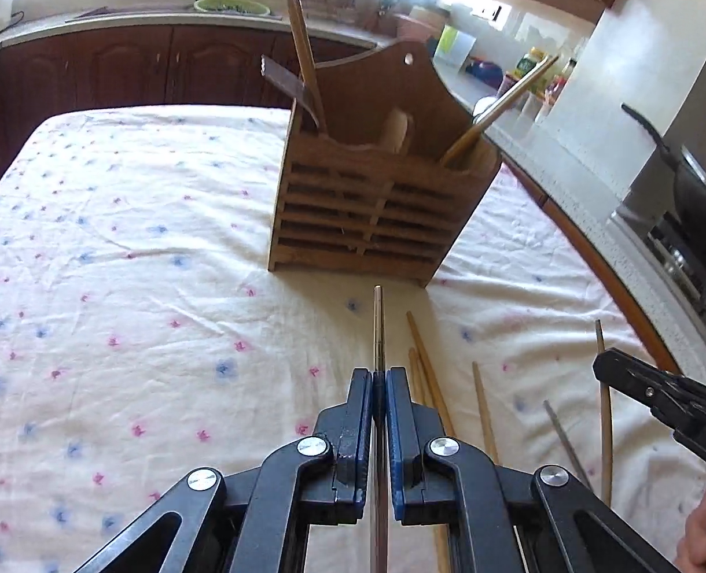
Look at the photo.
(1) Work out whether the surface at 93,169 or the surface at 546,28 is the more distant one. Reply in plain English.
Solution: That would be the surface at 546,28.
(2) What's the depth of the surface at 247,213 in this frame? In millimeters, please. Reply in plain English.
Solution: Approximately 317 millimetres.
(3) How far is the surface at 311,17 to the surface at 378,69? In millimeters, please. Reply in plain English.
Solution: They're about 1409 millimetres apart.
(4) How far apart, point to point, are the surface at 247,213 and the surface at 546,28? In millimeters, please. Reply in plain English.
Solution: It's about 1435 millimetres.
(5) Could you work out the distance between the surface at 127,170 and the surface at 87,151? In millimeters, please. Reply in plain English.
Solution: Best guess: 83 millimetres.
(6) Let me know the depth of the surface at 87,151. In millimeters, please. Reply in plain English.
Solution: The camera is 313 millimetres from the surface at 87,151.
